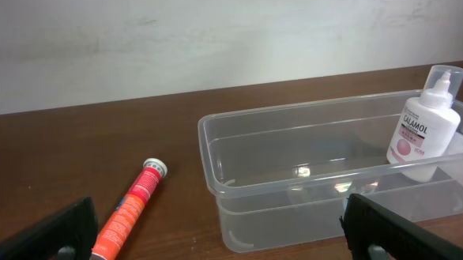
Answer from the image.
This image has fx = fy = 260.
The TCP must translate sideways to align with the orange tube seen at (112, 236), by 11 cm to the left.
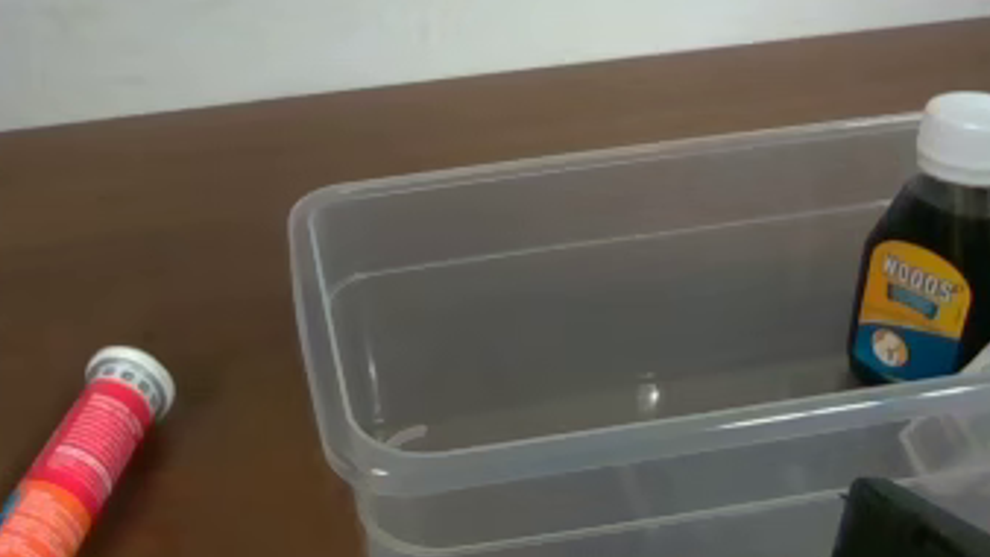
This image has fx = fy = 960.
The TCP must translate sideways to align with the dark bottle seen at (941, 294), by 19 cm to the right.
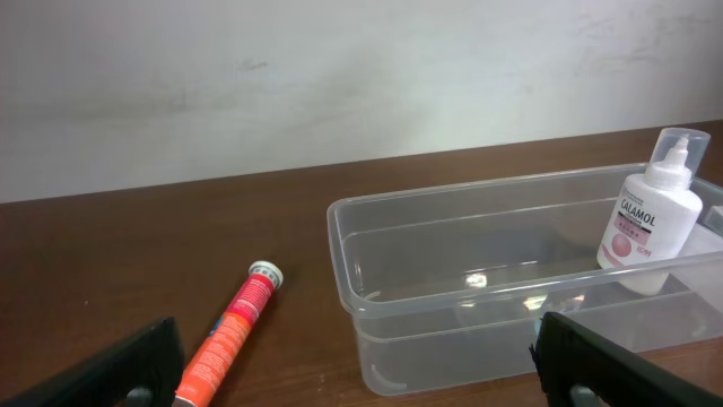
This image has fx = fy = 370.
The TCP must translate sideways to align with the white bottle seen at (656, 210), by 24 cm to the right.
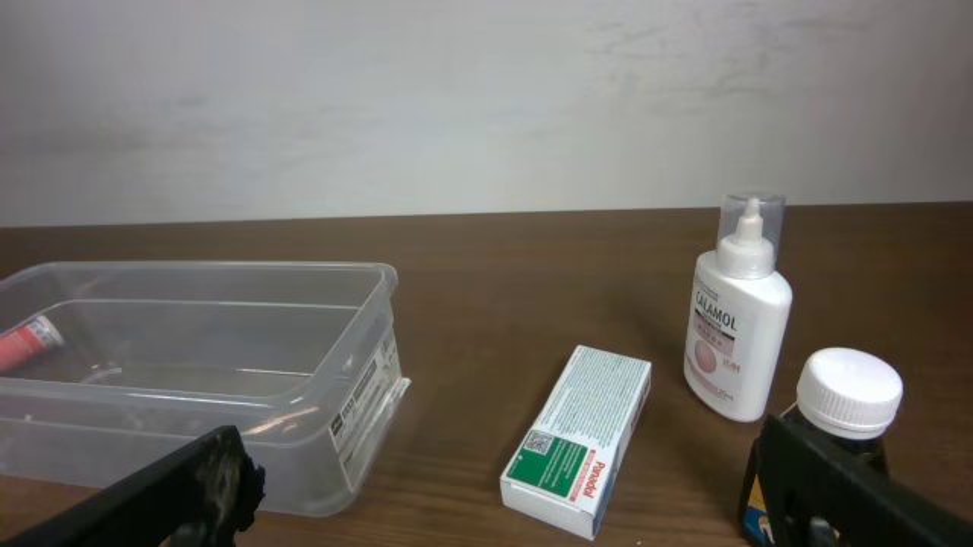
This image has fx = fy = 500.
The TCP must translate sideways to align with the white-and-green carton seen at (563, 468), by 4 cm to the right.
